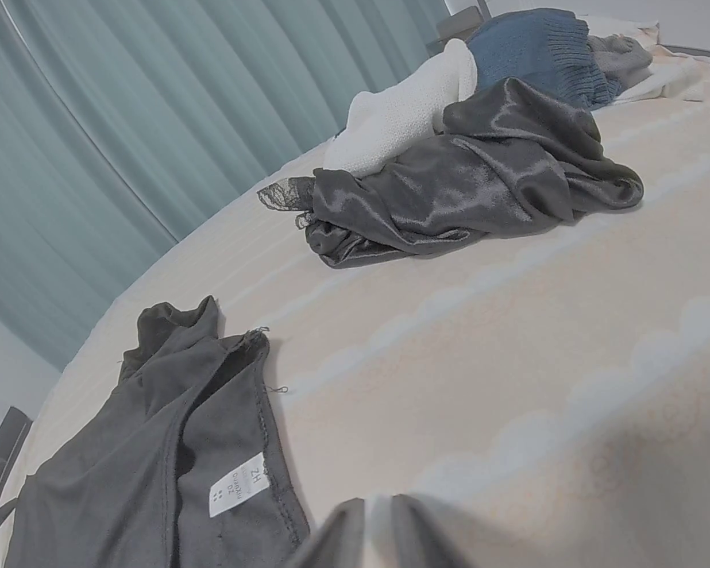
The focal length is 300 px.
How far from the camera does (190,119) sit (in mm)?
1238

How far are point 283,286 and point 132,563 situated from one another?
0.22m

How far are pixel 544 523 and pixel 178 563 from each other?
0.16 m

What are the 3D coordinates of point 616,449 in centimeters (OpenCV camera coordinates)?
(7.7, 4.4, 5.9)

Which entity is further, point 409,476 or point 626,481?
point 409,476

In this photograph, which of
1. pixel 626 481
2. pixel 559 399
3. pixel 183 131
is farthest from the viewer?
pixel 183 131

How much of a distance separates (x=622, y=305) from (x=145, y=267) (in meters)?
1.96

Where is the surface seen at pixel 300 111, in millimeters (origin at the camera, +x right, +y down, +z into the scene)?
(-253, -801, 1315)

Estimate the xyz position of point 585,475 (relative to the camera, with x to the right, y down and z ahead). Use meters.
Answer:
(0.066, 0.051, 0.059)

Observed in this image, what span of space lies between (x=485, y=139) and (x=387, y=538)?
19.7 cm

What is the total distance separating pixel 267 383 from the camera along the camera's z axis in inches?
6.32

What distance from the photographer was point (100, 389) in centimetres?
34.6

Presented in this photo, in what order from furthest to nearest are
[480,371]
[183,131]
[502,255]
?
[183,131]
[502,255]
[480,371]

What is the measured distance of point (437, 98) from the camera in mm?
214

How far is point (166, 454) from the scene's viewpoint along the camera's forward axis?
136mm

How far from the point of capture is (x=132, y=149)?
1.24m

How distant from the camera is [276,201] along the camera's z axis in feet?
0.83

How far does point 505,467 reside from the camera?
0.239 feet

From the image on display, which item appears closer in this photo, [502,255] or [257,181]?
[502,255]

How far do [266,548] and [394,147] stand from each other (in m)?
0.26

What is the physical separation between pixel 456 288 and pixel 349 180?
0.375 feet

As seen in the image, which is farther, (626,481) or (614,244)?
(614,244)

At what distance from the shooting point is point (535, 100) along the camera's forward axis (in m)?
0.14
